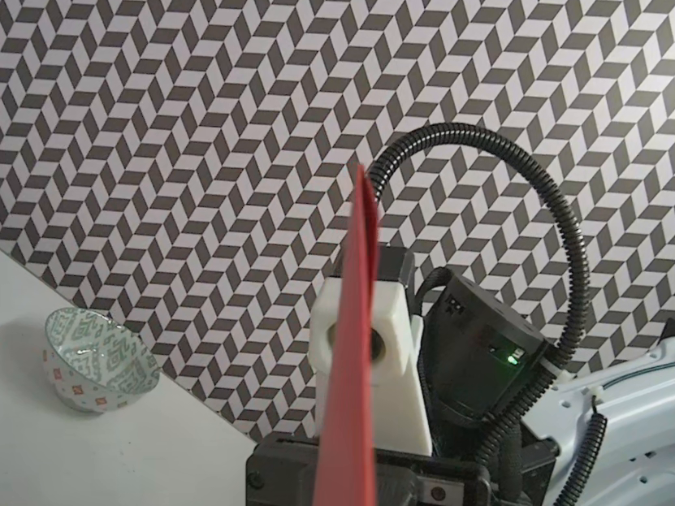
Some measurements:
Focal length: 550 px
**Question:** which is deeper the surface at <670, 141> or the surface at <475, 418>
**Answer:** the surface at <670, 141>

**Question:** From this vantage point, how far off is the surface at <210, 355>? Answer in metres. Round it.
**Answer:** 0.73 meters

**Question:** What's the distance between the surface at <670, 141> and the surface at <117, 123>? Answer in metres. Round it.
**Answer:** 0.67 meters

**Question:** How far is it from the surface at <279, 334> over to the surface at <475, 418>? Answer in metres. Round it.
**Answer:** 0.48 meters

